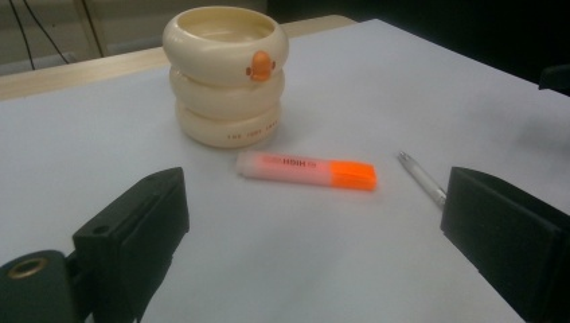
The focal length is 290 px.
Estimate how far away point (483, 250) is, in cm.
7.8
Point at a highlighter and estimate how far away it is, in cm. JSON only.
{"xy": [307, 170], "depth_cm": 24.8}
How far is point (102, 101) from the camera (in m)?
0.305
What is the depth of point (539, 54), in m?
0.534
